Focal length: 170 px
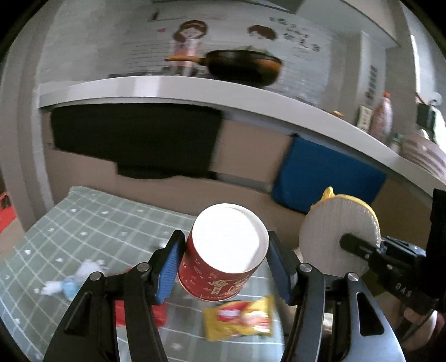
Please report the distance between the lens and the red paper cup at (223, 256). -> Maybe 95 millimeters.
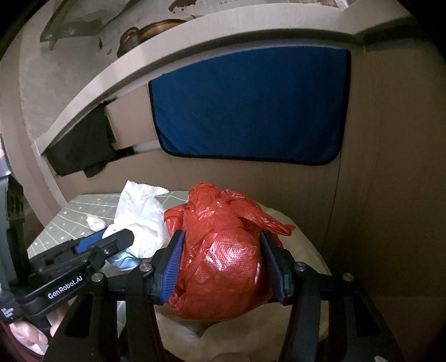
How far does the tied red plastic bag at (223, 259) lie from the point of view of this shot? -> Estimated at 90 millimeters.
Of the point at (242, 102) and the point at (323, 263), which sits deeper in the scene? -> The point at (242, 102) is more distant.
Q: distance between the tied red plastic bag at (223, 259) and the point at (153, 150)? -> I get 348 millimeters.
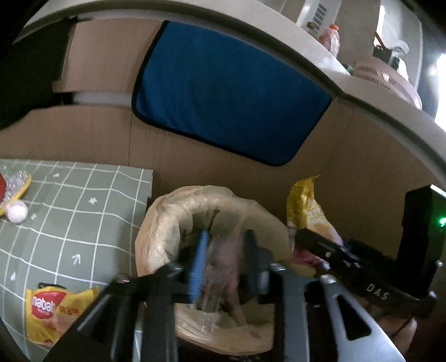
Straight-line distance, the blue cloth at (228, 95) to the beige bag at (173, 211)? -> Around 201 millimeters.
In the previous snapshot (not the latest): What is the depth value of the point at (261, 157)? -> I'd estimate 309 millimeters.
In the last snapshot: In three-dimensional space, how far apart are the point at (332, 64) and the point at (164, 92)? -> Just about 325 millimeters.
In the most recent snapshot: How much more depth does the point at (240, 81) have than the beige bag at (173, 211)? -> That's about 37 millimeters.
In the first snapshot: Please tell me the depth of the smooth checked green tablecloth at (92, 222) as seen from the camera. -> That's 325 millimeters.
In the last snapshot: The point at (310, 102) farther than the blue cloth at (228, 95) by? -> Looks like 43 millimeters.
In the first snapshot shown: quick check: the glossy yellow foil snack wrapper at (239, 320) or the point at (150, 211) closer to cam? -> Pretty sure it's the glossy yellow foil snack wrapper at (239, 320).
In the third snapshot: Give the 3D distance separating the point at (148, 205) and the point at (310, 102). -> The distance is about 370 millimeters.
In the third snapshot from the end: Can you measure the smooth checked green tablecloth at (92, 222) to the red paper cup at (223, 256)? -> Approximately 399 millimeters.
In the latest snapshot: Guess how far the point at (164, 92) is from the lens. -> Estimated at 218 millimeters.
